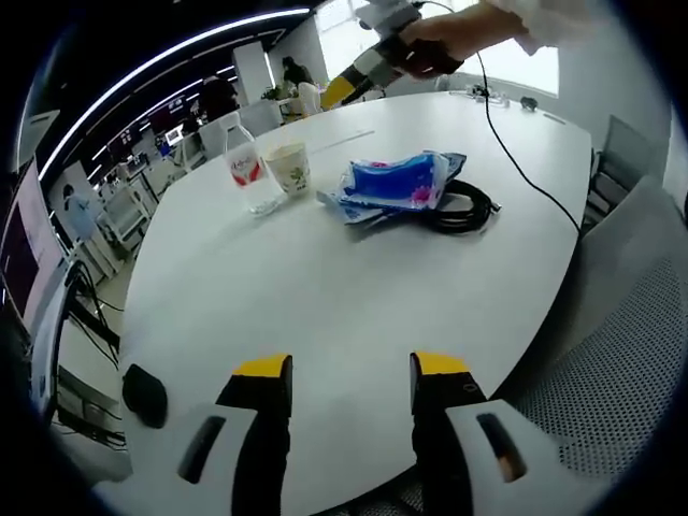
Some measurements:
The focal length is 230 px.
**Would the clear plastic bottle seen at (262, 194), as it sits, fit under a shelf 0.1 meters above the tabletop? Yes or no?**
no

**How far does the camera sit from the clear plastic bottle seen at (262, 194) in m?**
0.330 meters

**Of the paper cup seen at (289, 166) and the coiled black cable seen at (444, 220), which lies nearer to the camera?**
the coiled black cable

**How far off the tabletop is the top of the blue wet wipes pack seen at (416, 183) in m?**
0.067 meters

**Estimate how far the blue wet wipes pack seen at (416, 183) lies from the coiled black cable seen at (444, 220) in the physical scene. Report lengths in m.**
0.060 meters

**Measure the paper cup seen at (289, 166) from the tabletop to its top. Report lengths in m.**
0.081 meters

